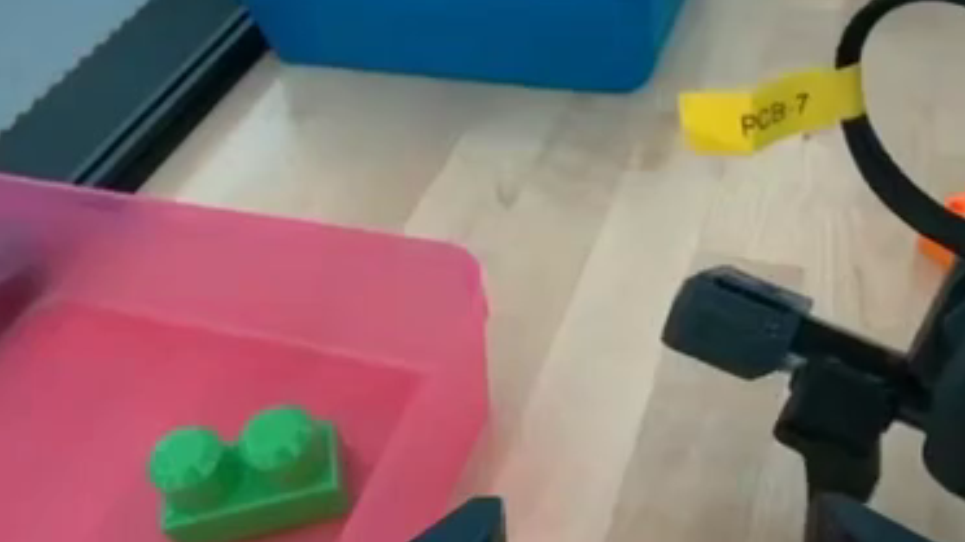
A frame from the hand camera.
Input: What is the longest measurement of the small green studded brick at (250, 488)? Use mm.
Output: That's around 60 millimeters.
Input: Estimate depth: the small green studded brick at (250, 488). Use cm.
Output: I'd estimate 29.9 centimeters.
